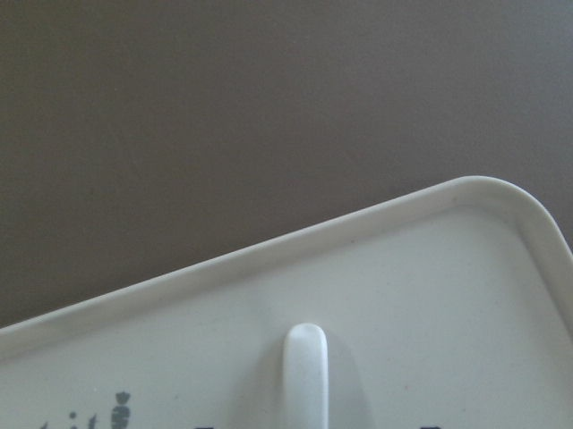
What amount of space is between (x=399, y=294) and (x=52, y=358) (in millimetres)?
145

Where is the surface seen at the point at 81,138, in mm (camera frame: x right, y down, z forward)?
(-95, -37, 192)

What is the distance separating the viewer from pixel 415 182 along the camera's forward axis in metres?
0.195

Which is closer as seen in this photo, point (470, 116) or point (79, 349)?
point (79, 349)

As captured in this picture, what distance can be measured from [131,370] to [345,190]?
118 millimetres

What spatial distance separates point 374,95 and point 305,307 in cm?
10.9

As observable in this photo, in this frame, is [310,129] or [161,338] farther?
[310,129]

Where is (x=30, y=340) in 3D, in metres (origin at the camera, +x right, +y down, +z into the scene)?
(-0.101, 0.049, 0.164)

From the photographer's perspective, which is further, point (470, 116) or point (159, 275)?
point (470, 116)

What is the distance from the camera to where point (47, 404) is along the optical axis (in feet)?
0.528

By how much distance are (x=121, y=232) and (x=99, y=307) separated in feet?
0.109

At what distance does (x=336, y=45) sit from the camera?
0.696 feet

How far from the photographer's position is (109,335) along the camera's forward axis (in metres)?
0.169

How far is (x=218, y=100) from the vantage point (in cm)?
20.1

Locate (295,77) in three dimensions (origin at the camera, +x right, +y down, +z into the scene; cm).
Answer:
(0.4, -6.9, 20.6)

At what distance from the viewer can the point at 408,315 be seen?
0.177 m

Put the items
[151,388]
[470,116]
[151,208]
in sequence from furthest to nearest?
[470,116], [151,208], [151,388]

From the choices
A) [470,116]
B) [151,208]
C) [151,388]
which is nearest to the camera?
[151,388]

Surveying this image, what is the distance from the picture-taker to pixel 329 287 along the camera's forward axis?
179mm

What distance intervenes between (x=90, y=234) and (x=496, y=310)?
17.9 centimetres

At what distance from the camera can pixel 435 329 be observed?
0.579 feet

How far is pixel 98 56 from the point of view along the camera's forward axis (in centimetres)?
20.4

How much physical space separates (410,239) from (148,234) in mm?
116
